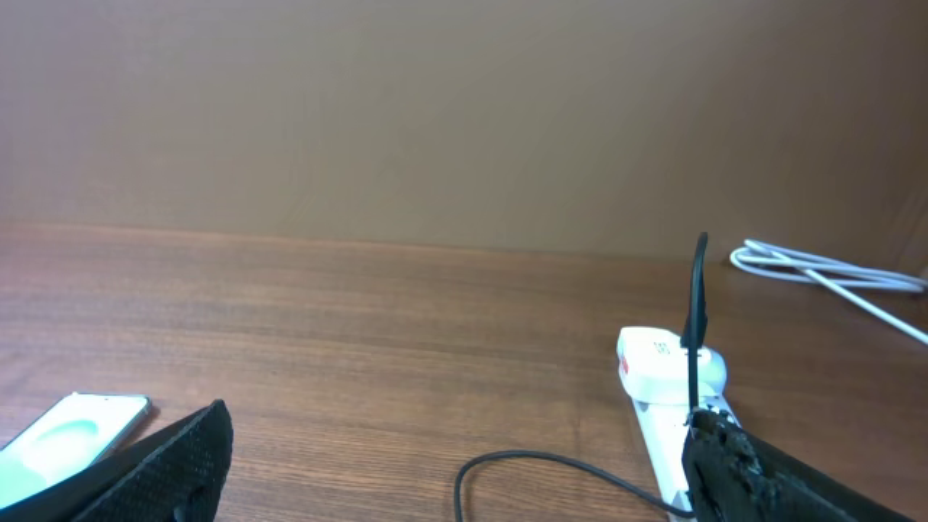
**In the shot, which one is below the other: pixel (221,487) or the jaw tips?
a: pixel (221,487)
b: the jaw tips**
a

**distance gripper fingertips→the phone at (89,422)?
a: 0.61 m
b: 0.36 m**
b

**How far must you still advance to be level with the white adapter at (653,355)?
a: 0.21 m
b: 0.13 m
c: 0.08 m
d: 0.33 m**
a

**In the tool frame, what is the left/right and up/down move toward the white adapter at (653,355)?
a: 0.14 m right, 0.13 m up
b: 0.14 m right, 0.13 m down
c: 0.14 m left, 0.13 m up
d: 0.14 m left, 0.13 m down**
b

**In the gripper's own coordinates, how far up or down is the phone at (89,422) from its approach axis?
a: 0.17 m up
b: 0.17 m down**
b

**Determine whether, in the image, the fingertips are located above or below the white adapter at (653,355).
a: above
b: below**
b

